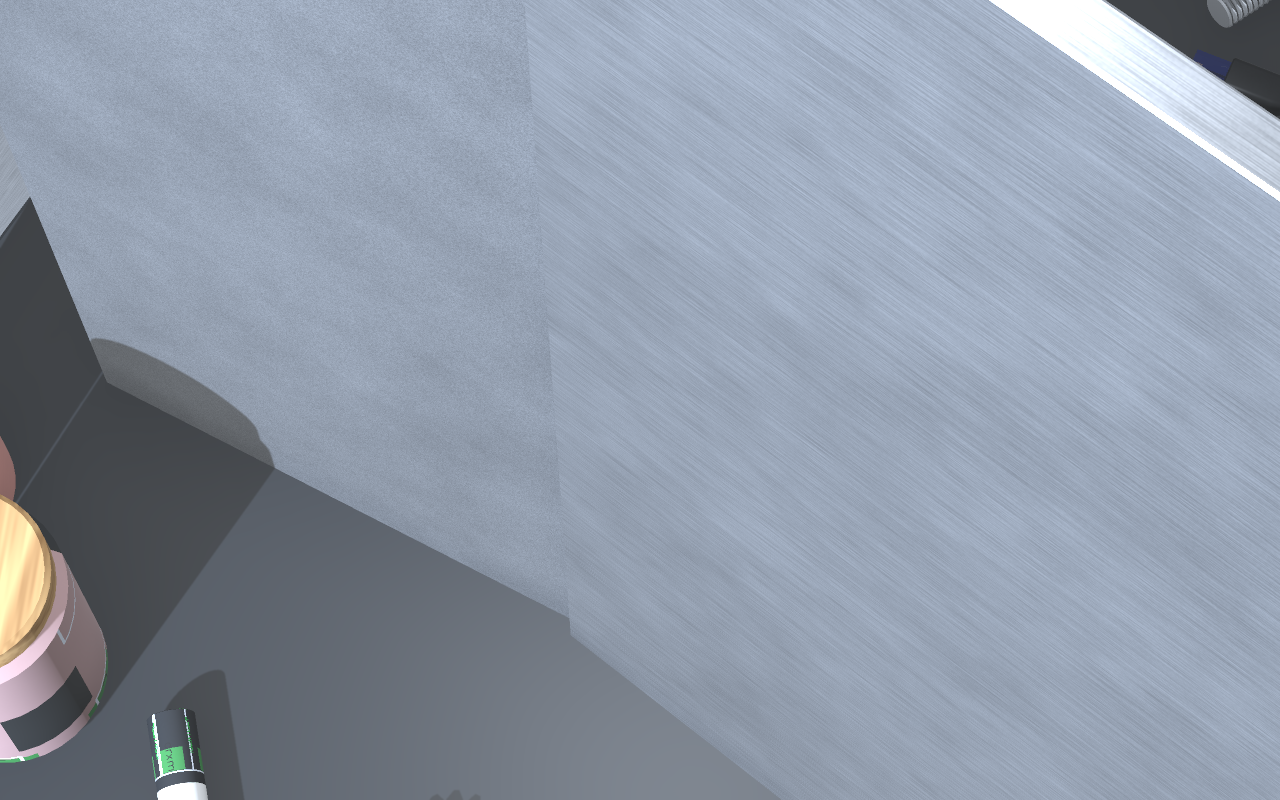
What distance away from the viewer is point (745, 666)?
1.092 m

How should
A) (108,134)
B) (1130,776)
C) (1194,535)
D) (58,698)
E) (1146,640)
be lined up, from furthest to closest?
(58,698)
(108,134)
(1130,776)
(1146,640)
(1194,535)

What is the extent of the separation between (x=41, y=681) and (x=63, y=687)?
0.023 m

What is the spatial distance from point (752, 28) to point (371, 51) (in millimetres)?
191

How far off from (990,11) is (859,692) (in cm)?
44.5

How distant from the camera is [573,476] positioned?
1055 mm

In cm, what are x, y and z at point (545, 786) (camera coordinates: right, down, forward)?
(-3.6, 14.6, 120.7)

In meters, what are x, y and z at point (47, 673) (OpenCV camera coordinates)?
(-0.212, 0.098, 1.143)

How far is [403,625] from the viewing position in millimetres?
1231

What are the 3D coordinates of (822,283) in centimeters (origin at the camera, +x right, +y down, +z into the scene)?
(4.4, -2.8, 77.7)

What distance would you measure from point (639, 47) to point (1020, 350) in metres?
0.112

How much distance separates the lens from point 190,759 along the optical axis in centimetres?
119.5

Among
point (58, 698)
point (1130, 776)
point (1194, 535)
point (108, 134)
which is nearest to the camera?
point (1194, 535)

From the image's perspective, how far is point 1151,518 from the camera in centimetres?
75.1

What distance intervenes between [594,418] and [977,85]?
36.5 centimetres

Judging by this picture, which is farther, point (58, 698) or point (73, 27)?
point (58, 698)

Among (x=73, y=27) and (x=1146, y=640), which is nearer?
(x=1146, y=640)

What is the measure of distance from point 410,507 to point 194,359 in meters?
0.099

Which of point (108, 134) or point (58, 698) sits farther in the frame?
point (58, 698)

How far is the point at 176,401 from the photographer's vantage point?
1.244 metres

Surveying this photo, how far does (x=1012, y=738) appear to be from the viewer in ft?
3.127

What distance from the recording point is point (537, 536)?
1161 mm

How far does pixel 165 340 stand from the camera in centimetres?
118.0
